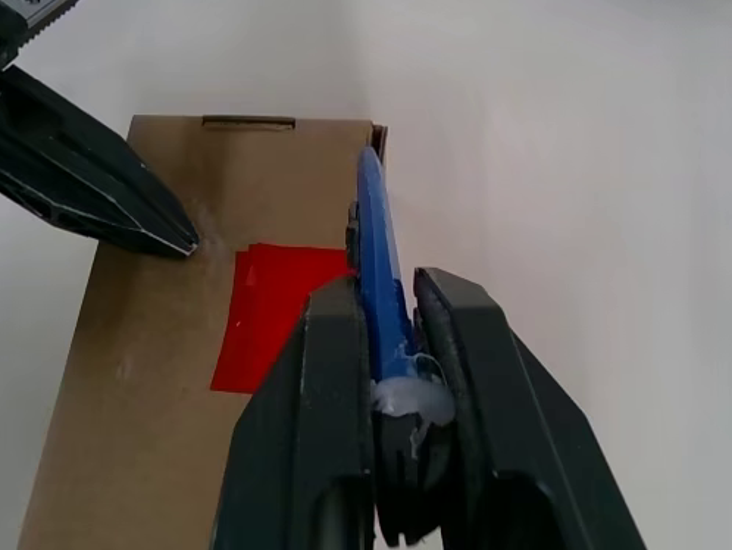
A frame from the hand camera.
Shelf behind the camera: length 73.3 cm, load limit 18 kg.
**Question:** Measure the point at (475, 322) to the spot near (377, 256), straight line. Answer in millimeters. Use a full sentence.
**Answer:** The straight-line distance between the point at (475, 322) and the spot near (377, 256) is 25 millimeters.

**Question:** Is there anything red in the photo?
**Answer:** Yes, there is a red patch in the photo.

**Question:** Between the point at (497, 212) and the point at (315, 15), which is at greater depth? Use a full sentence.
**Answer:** Of the point at (497, 212) and the point at (315, 15), the more remote from the camera is the point at (315, 15).

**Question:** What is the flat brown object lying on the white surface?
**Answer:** A piece of cardboard or cardboard box

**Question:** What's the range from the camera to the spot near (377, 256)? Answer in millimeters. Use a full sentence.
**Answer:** The photo places the spot near (377, 256) at a depth of 94 millimeters.

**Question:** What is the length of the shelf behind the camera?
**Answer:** The shelf behind the camera is 73.3 cm long.

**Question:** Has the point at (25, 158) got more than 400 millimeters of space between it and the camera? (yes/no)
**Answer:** no

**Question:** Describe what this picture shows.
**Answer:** Black gripper jaws hold a slender blue object above a brown cardboard box with a red patch on it, on a pale surface, while another black gripper reaches in from the left.

